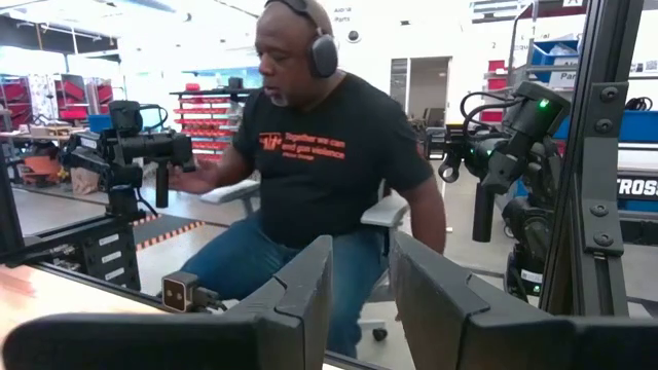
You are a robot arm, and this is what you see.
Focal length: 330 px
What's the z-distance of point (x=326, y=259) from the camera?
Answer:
Approximately 82 millimeters.
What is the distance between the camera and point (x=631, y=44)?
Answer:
About 225 millimeters.
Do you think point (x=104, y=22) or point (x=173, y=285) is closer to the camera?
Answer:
Closer: point (x=173, y=285)
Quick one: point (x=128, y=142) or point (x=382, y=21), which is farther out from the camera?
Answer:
Point (x=382, y=21) sits farther back.
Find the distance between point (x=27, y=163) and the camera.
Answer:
Maybe 3776 millimeters.
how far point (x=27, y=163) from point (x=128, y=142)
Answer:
That's roughly 4337 millimeters.
